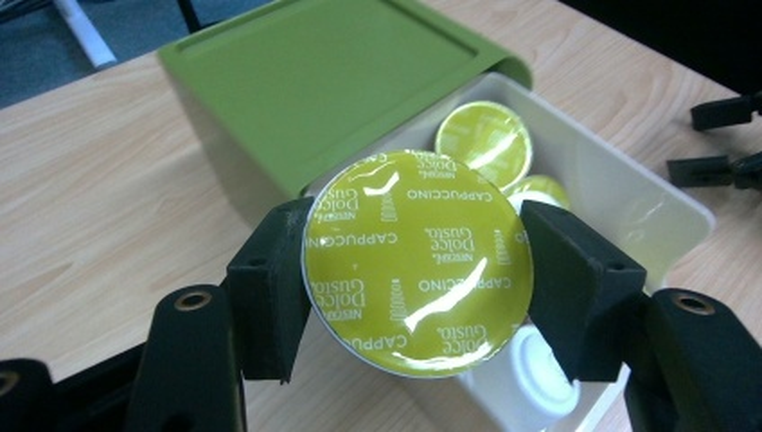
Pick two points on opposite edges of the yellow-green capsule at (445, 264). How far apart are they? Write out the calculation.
True size ≈ 4.6 cm
Edges: (304, 264), (531, 264)
Apparent size = 531 - 304 = 227 px
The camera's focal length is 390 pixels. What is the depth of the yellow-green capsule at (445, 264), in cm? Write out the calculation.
Depth = focal length × true size / apparent size = 390 × 4.6 / 227 = 7.9 cm
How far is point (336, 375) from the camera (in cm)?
23.5
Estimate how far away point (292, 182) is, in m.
0.152
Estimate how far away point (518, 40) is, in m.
0.427
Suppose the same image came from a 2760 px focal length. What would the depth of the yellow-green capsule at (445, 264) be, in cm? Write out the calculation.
Depth = focal length × true size / apparent size = 2760 × 4.6 / 227 = 55.9 cm
